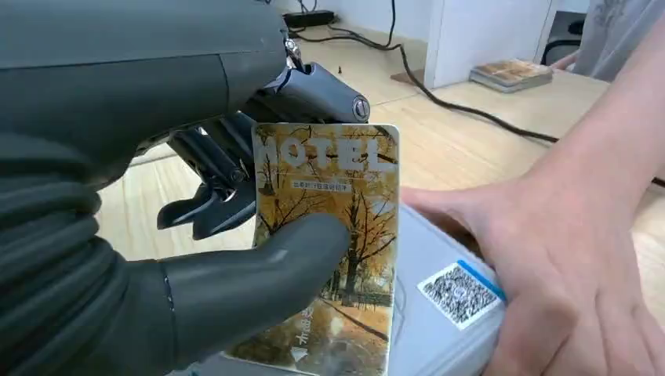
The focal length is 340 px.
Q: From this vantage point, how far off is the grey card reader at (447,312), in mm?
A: 107 mm
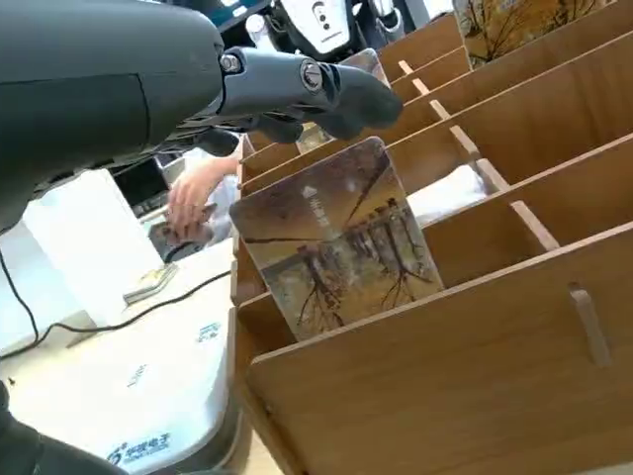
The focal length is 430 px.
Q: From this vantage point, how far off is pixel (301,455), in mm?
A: 134 mm
